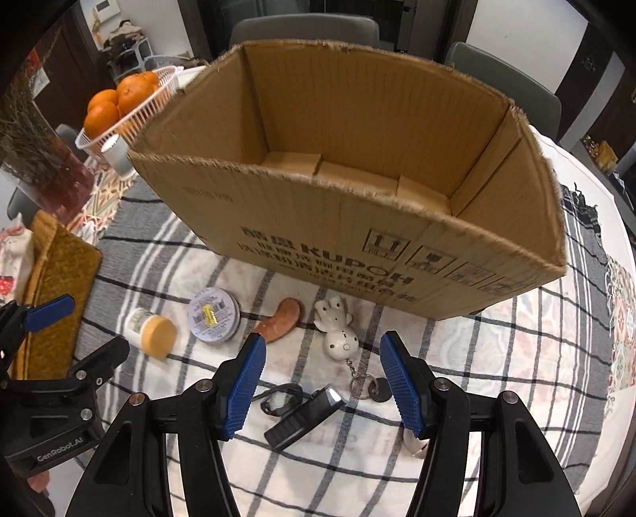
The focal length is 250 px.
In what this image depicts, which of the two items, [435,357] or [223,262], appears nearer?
[435,357]

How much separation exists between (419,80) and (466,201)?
0.122 meters

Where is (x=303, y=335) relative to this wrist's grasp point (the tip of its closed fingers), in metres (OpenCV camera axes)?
(-0.017, 0.016, 0.079)

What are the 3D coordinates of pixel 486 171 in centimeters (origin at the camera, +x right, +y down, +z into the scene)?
(14.1, -8.8, 16.2)

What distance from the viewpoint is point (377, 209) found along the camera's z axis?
7.9cm

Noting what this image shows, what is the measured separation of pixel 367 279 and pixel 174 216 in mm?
238

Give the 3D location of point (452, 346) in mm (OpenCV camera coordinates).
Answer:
(124, 68, 201)

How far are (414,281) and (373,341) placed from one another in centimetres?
9.3

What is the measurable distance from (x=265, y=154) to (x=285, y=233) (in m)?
0.186

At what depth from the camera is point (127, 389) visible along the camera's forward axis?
0.602 ft

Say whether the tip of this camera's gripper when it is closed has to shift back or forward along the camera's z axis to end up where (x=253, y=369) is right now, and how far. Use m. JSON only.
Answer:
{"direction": "back", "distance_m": 0.034}

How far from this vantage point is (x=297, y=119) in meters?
0.209

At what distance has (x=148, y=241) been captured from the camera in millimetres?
240

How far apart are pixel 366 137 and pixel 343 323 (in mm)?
175

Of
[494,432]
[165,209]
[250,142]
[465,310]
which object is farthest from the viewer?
[165,209]

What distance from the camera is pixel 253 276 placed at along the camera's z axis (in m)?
0.225

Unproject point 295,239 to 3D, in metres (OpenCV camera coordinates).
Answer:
(-0.014, -0.018, 0.129)

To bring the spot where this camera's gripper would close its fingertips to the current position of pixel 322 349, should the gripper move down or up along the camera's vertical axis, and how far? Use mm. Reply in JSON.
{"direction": "down", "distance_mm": 28}

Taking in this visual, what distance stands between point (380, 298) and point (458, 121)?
166 mm

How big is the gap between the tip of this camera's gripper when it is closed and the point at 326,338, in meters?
0.062

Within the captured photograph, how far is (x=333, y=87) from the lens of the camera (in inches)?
6.44

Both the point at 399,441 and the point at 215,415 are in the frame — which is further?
the point at 399,441

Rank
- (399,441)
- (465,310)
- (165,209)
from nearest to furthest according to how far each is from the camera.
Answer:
(465,310), (399,441), (165,209)

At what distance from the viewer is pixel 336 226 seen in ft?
0.331

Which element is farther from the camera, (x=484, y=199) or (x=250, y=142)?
(x=250, y=142)

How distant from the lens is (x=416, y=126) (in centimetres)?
17.6

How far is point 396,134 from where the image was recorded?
193 millimetres
